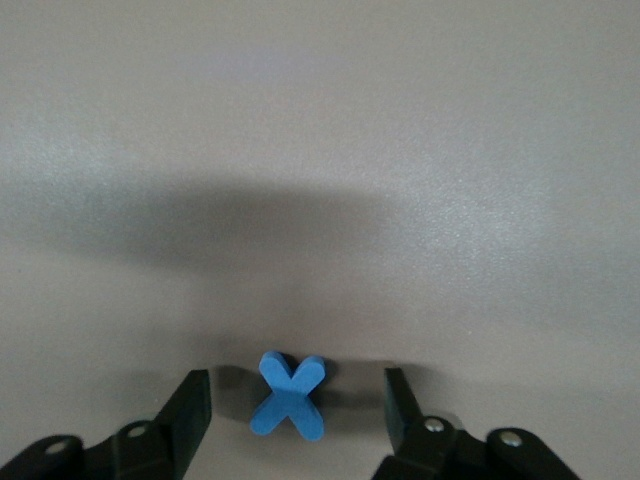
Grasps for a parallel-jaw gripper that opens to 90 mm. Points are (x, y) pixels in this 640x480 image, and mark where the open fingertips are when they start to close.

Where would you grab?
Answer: [[286, 466], [292, 315]]

